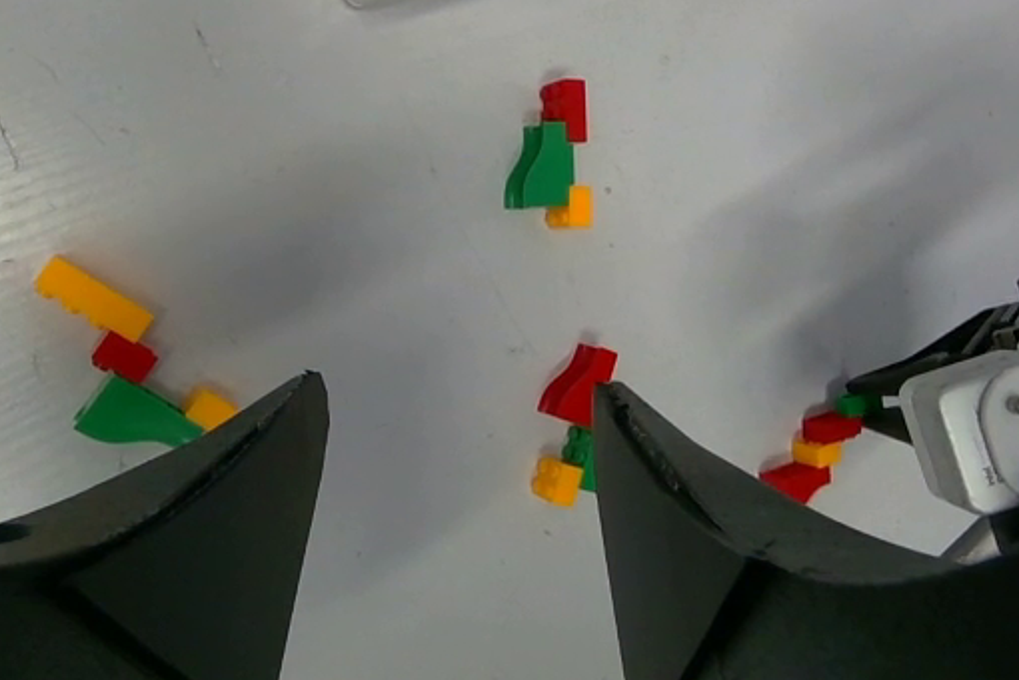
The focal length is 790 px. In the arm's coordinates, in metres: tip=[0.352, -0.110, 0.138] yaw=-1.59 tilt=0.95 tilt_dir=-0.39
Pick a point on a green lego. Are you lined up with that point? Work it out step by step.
Green lego: pixel (540, 179)
Going straight down, the gripper lands at: (297, 347)
Error right in the image ≈ 0.086 m
Error up in the image ≈ 0.062 m
Image right, in the arm's axes = (cos(yaw), sin(yaw)) = (cos(-1.59), sin(-1.59)) = (-0.019, -1.000)
Image up, in the arm's axes = (-sin(yaw), cos(yaw)) = (1.000, -0.019)
Move = error right * image right + error up * image up = 0.086 * (-0.019, -1.000) + 0.062 * (1.000, -0.019) = (0.060, -0.087) m
Goal = tip + move = (0.352, -0.110) + (0.060, -0.087) = (0.412, -0.197) m
Distance to move = sqrt(0.060^2 + (-0.087)^2) = 0.106 m
Lined up (within 0.02 m)? 0.106 >= 0.02, so no
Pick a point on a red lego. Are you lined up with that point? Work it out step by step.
Red lego: pixel (118, 357)
Going straight down, the gripper lands at: (297, 347)
Error right in the image ≈ -0.056 m
Error up in the image ≈ -0.001 m
Image right, in the arm's axes = (cos(yaw), sin(yaw)) = (cos(-1.59), sin(-1.59)) = (-0.019, -1.000)
Image up, in the arm's axes = (-sin(yaw), cos(yaw)) = (1.000, -0.019)
Move = error right * image right + error up * image up = -0.056 * (-0.019, -1.000) + (-0.001) * (1.000, -0.019) = (0.000, 0.056) m
Goal = tip + move = (0.352, -0.110) + (0.000, 0.056) = (0.352, -0.054) m
Distance to move = sqrt(0.000^2 + 0.056^2) = 0.056 m
Lined up (within 0.02 m)? 0.056 >= 0.02, so no
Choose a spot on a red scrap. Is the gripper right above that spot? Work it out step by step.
Red scrap: pixel (566, 399)
Going straight down, the gripper lands at: (297, 347)
Error right in the image ≈ 0.102 m
Error up in the image ≈ -0.022 m
Image right, in the arm's axes = (cos(yaw), sin(yaw)) = (cos(-1.59), sin(-1.59)) = (-0.019, -1.000)
Image up, in the arm's axes = (-sin(yaw), cos(yaw)) = (1.000, -0.019)
Move = error right * image right + error up * image up = 0.102 * (-0.019, -1.000) + (-0.022) * (1.000, -0.019) = (-0.024, -0.102) m
Goal = tip + move = (0.352, -0.110) + (-0.024, -0.102) = (0.328, -0.212) m
Distance to move = sqrt((-0.024)^2 + (-0.102)^2) = 0.105 m
Lined up (within 0.02 m)? 0.105 >= 0.02, so no
